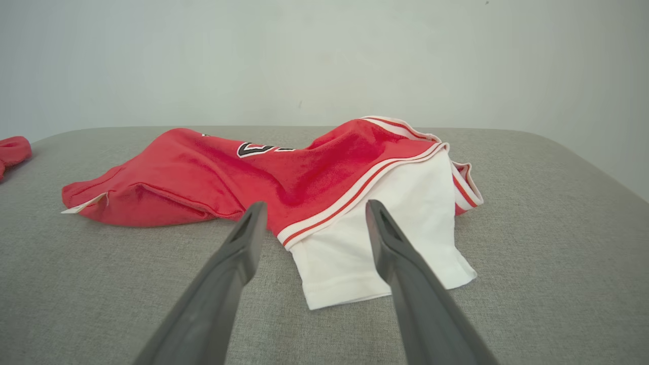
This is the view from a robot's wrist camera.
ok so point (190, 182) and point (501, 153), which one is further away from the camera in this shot Point (501, 153)
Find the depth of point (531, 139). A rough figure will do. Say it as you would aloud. Sixteen inches
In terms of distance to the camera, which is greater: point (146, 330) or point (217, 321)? Point (146, 330)
